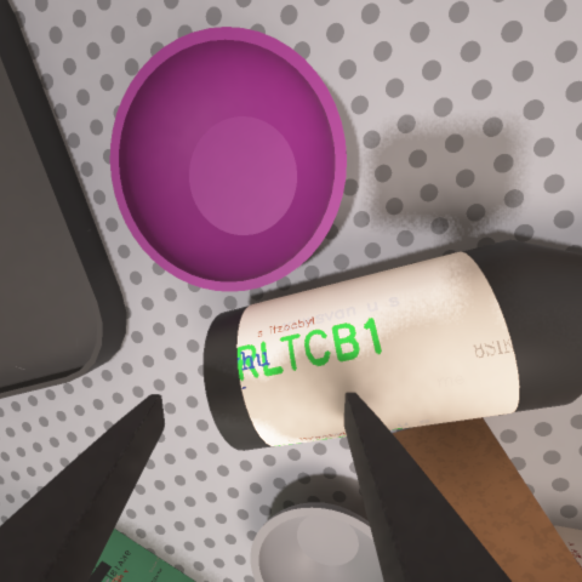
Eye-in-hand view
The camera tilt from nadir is 16°.
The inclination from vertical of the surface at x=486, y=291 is 49°.
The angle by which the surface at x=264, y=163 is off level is 0°.
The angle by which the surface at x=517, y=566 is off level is 90°.
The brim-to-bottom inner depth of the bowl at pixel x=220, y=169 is 26 mm.
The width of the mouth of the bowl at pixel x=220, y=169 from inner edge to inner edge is 97 mm.
